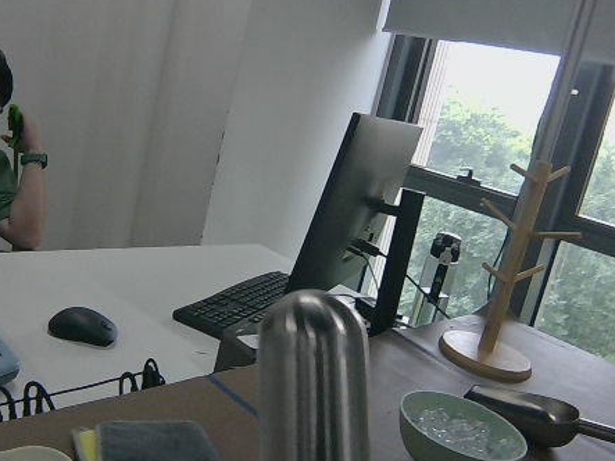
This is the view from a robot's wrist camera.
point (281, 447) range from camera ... 126 mm
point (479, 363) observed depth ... 1053 mm
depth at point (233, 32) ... 2335 mm
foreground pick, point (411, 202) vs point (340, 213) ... Point (340, 213)
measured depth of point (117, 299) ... 1224 mm
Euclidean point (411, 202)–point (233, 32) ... 1412 mm
